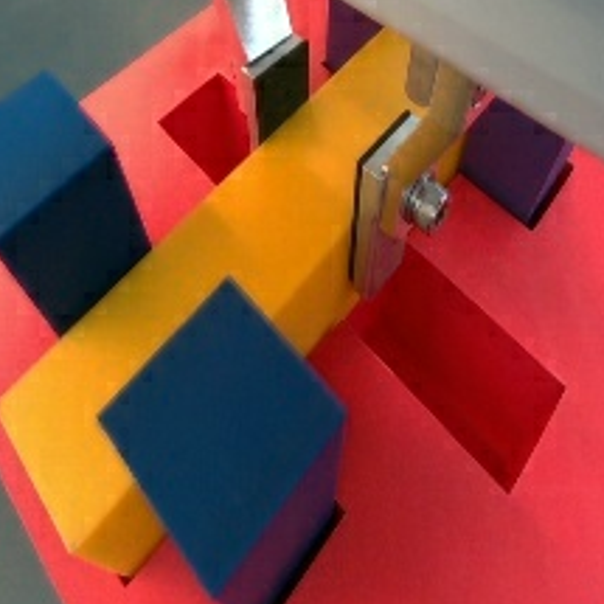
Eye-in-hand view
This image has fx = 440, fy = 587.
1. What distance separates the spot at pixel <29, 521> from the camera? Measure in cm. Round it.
About 12 centimetres from the camera.
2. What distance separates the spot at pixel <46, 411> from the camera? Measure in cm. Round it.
About 10 centimetres from the camera.
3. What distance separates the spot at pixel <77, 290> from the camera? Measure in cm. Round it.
About 11 centimetres from the camera.
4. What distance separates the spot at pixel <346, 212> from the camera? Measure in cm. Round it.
About 12 centimetres from the camera.
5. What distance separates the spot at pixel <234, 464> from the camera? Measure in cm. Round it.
About 7 centimetres from the camera.
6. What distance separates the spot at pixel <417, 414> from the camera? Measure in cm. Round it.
About 13 centimetres from the camera.
